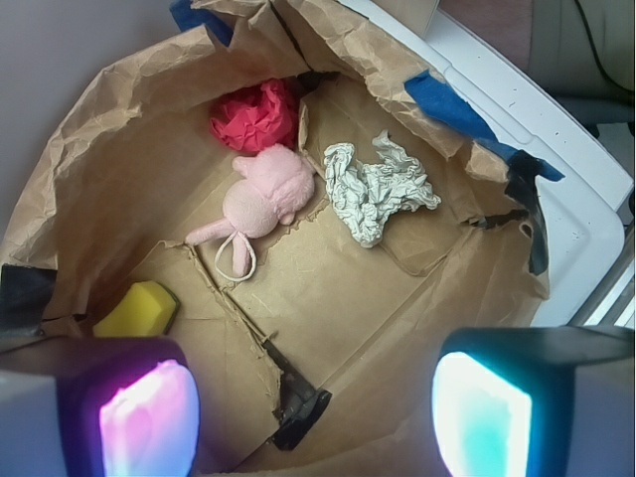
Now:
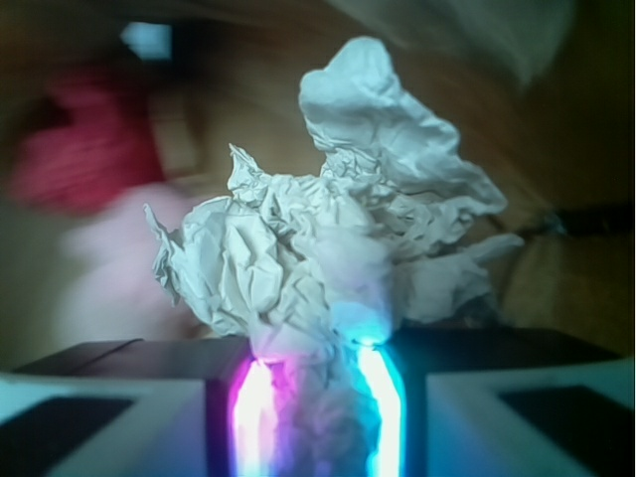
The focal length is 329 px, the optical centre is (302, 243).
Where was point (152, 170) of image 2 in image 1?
[281, 139]
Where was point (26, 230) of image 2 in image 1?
[189, 150]
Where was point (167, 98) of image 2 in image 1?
[296, 101]
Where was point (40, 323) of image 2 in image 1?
[180, 206]
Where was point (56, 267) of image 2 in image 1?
[197, 176]
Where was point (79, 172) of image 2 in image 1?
[249, 132]
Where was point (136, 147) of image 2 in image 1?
[280, 126]
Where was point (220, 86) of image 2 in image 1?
[322, 96]
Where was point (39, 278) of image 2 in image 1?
[187, 180]
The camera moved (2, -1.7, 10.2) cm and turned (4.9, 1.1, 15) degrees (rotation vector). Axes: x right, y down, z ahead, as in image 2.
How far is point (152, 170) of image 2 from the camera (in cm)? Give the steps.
Match in image 1: (281, 139)
Lens distortion: small
Without the rotation = (281, 139) rotated by (-4.9, -1.1, -15) degrees = (253, 178)
Shift in x = 253 - 152 = 101 px
Pixels from centre = 253 - 302 = -49 px
Depth = (focal length * move right - pixels from centre * move ahead) / shift = (329 * 2 - (-49) * 10.2) / 101 = (658 - (-499.8)) / 101 = 1157.8 / 101 = 11.5 cm
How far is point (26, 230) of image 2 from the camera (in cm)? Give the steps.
Match in image 1: (189, 150)
Lens distortion: too large to triangulate
Estimated depth ≈ 12.9 cm
